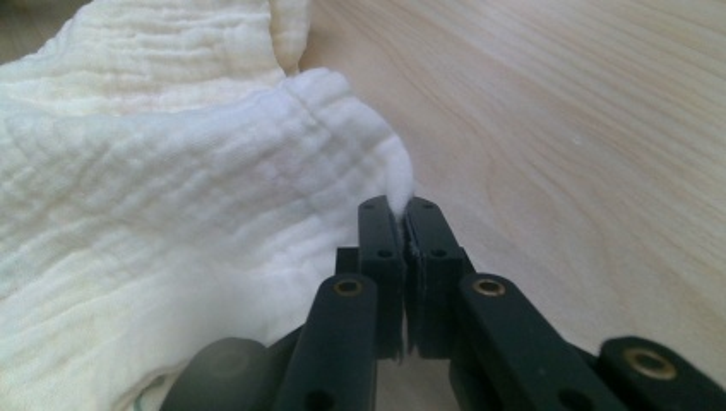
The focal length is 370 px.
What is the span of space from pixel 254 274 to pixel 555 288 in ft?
0.272

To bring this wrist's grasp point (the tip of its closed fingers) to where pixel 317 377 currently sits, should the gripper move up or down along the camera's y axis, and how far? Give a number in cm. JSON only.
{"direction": "down", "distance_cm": 1.7}

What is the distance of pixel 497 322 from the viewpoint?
60 mm

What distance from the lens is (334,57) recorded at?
0.160m

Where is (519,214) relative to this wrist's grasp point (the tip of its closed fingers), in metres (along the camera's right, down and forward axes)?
(0.039, -0.004, 0.001)

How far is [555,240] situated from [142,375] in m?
0.115

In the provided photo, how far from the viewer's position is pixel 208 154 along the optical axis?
12.0 cm

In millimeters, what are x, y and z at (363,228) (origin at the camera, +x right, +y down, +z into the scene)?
(0, 6, 88)

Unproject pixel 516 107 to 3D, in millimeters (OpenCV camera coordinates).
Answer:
(55, -35, 134)

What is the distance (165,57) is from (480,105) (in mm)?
136

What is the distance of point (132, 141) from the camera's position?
4.71 inches

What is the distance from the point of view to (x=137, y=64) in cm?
16.3

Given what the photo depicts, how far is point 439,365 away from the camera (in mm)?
80

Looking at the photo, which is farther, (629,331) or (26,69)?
(26,69)

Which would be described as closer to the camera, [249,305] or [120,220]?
[249,305]

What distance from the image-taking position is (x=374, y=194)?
0.372ft

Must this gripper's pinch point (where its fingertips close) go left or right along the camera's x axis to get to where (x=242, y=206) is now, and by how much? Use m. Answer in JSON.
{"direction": "left", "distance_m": 0.046}

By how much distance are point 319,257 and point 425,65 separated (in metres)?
0.094

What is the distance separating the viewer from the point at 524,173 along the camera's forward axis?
0.394ft

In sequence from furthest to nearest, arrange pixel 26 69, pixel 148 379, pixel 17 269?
pixel 26 69
pixel 17 269
pixel 148 379

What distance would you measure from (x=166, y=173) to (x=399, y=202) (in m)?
0.076

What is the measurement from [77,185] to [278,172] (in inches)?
2.62

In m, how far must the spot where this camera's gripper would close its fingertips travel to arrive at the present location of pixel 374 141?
0.029

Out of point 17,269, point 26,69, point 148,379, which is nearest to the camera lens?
point 148,379

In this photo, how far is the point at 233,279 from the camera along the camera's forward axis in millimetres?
103

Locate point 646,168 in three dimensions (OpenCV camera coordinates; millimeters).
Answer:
(88, -11, 115)

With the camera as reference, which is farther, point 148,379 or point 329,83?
point 329,83
